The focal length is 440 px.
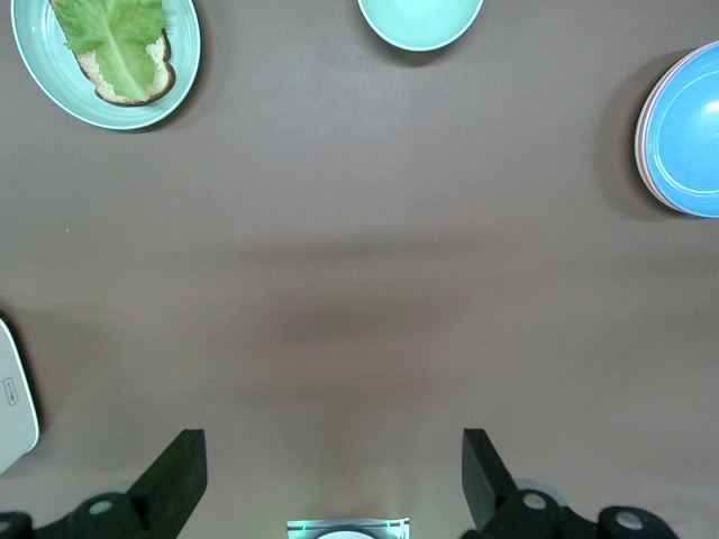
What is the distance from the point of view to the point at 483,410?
629 mm

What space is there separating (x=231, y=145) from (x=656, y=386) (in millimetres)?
671

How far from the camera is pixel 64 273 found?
56.5 centimetres

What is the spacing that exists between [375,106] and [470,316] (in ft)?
0.971

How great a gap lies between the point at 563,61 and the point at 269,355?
0.521m

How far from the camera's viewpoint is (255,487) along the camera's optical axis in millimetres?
663

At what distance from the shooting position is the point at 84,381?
608 mm

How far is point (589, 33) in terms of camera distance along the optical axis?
496mm

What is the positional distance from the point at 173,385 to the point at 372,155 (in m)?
0.419

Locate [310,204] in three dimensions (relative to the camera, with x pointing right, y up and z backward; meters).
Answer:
(-0.065, 0.087, -0.544)

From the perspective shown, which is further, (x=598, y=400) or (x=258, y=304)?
(x=598, y=400)

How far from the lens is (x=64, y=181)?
1.747 feet

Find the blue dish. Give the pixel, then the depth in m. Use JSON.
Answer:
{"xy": [688, 135], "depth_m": 0.515}

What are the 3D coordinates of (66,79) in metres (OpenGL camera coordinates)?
(-0.337, 0.222, -0.491)

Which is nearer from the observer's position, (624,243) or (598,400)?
(624,243)

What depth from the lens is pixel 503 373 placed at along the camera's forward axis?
2.013ft

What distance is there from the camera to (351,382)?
24.15 inches
